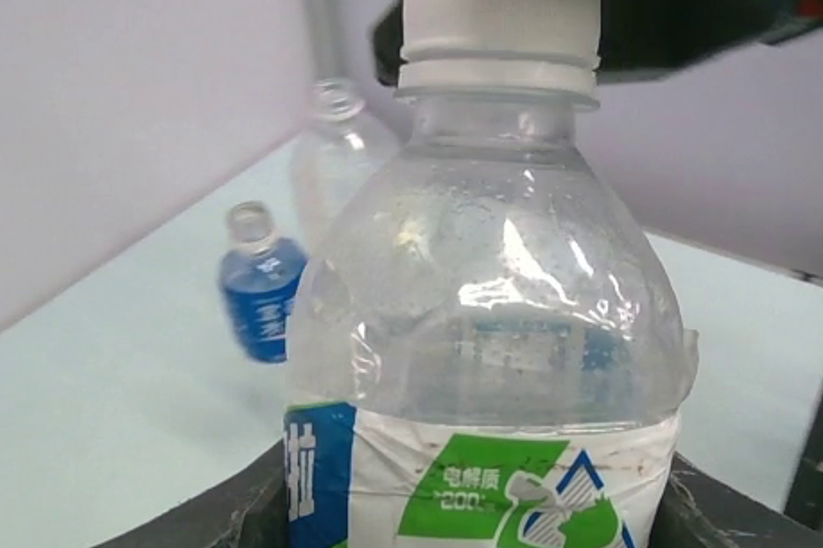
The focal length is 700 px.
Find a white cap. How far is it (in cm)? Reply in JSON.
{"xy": [495, 20], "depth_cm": 9.6}
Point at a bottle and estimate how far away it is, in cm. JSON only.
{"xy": [259, 273], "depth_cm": 46.2}
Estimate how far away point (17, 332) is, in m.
0.669
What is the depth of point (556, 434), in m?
0.092
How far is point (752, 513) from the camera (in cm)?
9.5
